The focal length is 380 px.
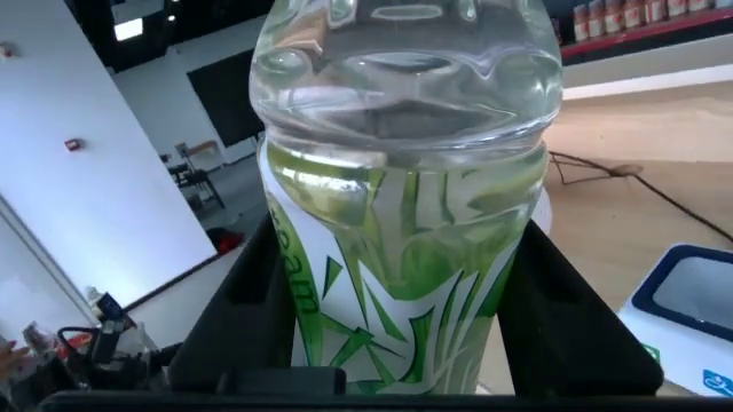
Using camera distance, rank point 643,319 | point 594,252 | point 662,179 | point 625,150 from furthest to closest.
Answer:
point 625,150 > point 662,179 > point 594,252 > point 643,319

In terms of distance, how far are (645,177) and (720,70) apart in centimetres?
19.9

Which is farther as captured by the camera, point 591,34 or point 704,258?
point 591,34

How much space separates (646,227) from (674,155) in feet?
0.648

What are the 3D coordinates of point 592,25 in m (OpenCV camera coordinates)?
(1.088, -0.852, 1.747)

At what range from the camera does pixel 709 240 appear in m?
0.427

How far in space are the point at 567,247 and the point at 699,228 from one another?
14.5cm

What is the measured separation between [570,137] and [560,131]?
0.024 metres

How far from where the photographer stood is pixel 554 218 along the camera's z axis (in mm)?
589

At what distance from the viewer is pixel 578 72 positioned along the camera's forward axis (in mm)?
618

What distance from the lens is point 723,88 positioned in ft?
1.655

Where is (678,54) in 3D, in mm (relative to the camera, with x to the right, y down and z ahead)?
(421, -202, 491)

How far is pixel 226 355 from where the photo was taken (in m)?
0.069

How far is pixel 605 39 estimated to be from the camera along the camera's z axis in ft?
5.574

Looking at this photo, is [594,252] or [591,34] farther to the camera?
[591,34]

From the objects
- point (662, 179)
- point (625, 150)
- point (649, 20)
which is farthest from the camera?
point (649, 20)

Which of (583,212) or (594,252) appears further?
(583,212)

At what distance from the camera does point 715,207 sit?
0.467 meters

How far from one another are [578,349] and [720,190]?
1.982 feet

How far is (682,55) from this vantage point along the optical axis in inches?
19.01

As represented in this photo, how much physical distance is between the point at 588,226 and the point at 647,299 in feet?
0.759

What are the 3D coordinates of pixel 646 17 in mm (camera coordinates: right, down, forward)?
(1226, -813, 1593)

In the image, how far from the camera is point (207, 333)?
7.3cm
